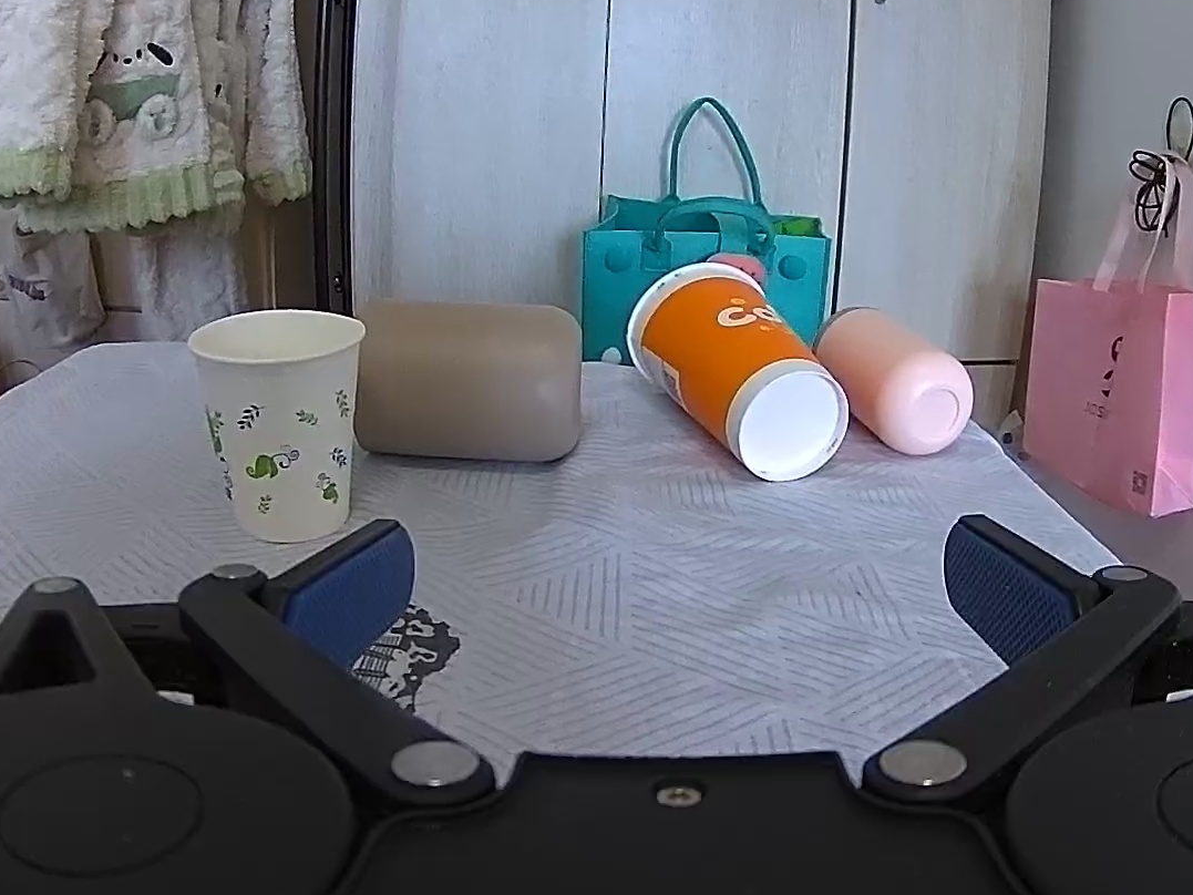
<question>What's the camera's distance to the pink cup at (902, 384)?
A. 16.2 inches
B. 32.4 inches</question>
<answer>A</answer>
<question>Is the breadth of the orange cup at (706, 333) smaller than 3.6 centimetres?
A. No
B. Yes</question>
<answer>A</answer>
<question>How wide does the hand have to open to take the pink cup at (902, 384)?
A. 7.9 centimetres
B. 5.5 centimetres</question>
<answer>B</answer>
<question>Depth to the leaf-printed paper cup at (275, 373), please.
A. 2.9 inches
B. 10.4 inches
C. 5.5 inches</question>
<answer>B</answer>
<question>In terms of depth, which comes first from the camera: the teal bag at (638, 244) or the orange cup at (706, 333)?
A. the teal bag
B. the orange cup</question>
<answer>B</answer>
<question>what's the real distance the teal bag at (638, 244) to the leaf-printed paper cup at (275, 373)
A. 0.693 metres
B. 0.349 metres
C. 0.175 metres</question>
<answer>A</answer>
